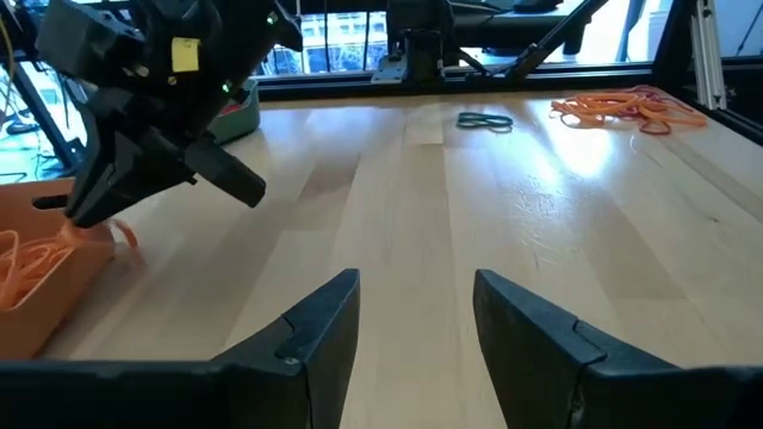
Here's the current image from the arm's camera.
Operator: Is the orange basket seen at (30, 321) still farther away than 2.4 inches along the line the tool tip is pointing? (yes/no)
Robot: Yes.
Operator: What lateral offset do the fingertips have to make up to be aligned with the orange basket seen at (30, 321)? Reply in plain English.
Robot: The sideways correction needed to align the end effector with the orange basket seen at (30, 321) is 8.2 inches left.
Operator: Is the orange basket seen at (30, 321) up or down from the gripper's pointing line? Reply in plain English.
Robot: In the gripper's frame, the vertical direction toward the orange basket seen at (30, 321) is down.
